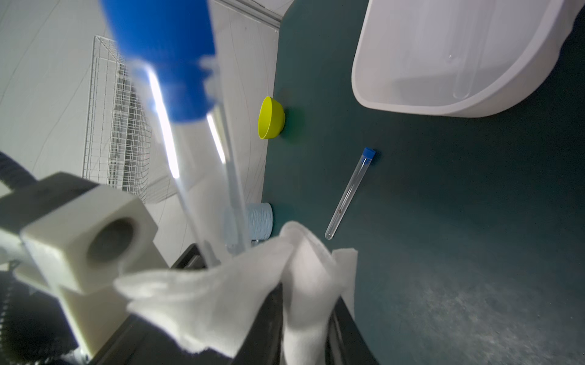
how about the surface at (370, 113), is it farther than 50 cm from the camera Answer: No.
Need the closer of the surface at (386, 310) and the surface at (330, 224) to the camera. Reply in plain English. Answer: Depth-wise, of the surface at (386, 310) and the surface at (330, 224), the nearer is the surface at (386, 310).
Compute the depth of the surface at (241, 116) in camera coordinates. Reply in plain English. Answer: The surface at (241, 116) sits 67.1 cm from the camera.
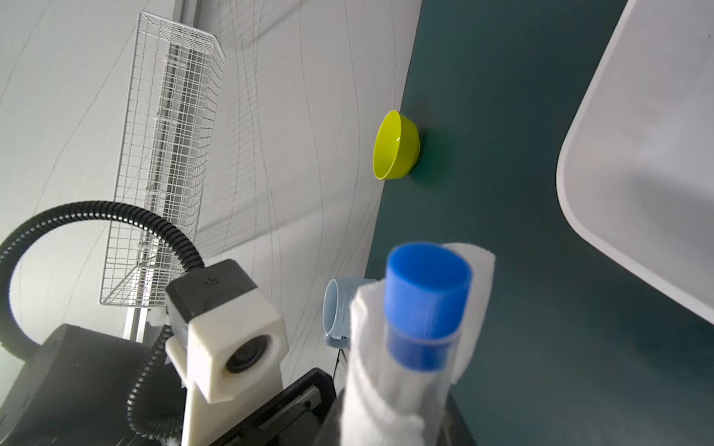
how about the surface at (690, 248), is it farther than 9.2 cm from the camera Answer: Yes.
Need the closer of the surface at (45, 7) and the surface at (678, 372) to the camera. Reply in plain English. Answer: Depth-wise, of the surface at (45, 7) and the surface at (678, 372), the nearer is the surface at (678, 372).
Compute the depth of the surface at (638, 123) in camera coordinates. Reply in plain English. Answer: The surface at (638, 123) sits 21.0 cm from the camera.
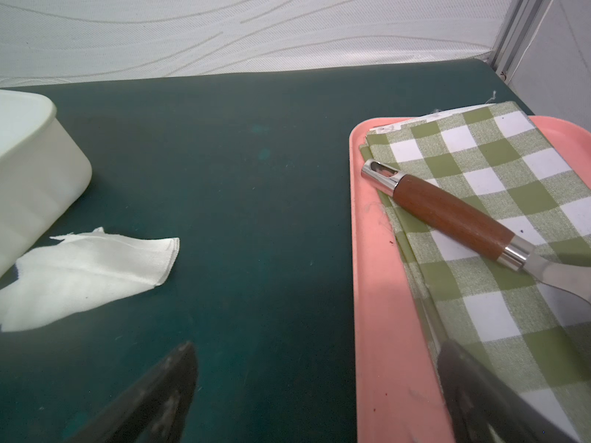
how about the surface at (247, 376), is it farther than 30 cm from the camera Answer: No.
Need the closer of the crumpled white cloth at (82, 275) and the surface at (405, 365) to the camera. Reply in plain English. Answer: Depth-wise, of the crumpled white cloth at (82, 275) and the surface at (405, 365), the nearer is the surface at (405, 365).
Compute the depth of the green checked cloth at (489, 183) in camera coordinates. Reply in plain English. Answer: The green checked cloth at (489, 183) sits 20.2 cm from the camera.
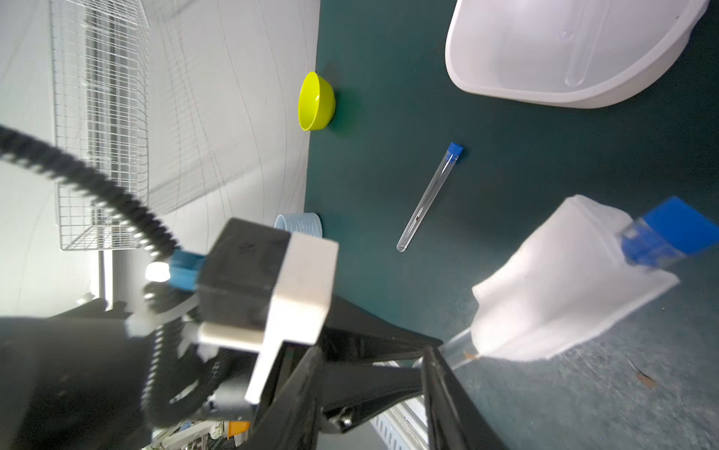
how about the green mat at (506, 156), is it farther than 11 cm from the camera Answer: Yes.
Need the closer of the surface at (334, 96) and the surface at (365, 179) to the camera. Reply in plain English. Answer: Depth-wise, of the surface at (334, 96) and the surface at (365, 179), the nearer is the surface at (365, 179).
Compute the depth of the surface at (211, 134) in camera coordinates. Reply in plain English. Answer: The surface at (211, 134) sits 56.1 cm from the camera.
